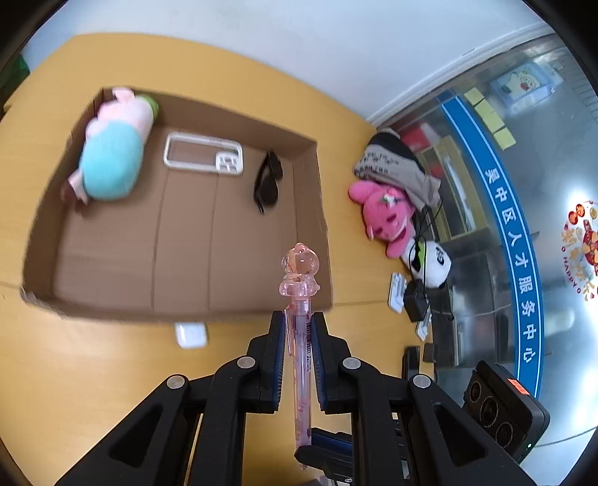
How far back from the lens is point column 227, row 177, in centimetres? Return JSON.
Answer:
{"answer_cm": 38.2}
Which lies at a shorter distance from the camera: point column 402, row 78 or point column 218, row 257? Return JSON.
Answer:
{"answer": "point column 218, row 257"}
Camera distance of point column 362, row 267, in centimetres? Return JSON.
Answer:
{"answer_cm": 54.8}
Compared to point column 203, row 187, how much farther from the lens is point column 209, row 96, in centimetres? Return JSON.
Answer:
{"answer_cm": 5.8}
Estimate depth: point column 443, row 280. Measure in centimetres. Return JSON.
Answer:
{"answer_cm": 61.9}
